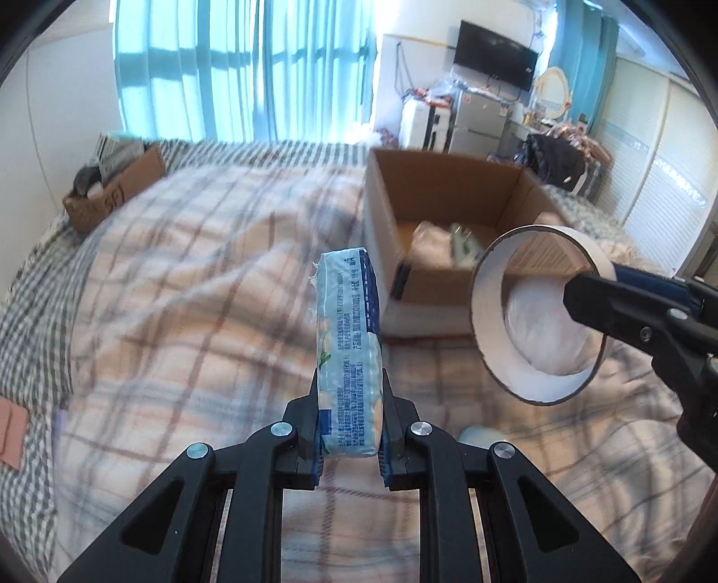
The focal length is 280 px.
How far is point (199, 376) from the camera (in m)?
0.17
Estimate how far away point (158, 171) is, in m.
0.43
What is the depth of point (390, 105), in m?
1.75
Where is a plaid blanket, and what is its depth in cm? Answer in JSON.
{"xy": [189, 278], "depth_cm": 23.3}
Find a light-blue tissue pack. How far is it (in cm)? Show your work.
Pixel: (348, 341)
Edges: (317, 353), (380, 352)
Apparent size = √((380 − 317)² + (353 − 352)²) = 63 px
Real size ≈ 2.1 cm
Distance from the camera = focal length × real size ÷ apparent size = 280 × 2.1 ÷ 63 = 9.3 cm
